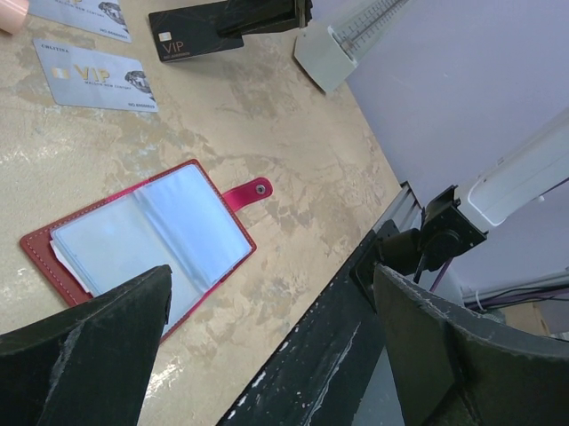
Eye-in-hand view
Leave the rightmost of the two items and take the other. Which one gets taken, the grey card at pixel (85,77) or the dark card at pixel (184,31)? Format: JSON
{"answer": "the grey card"}
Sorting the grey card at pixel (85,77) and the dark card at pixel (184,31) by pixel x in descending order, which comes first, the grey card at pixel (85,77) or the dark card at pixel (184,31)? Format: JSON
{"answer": "the dark card"}
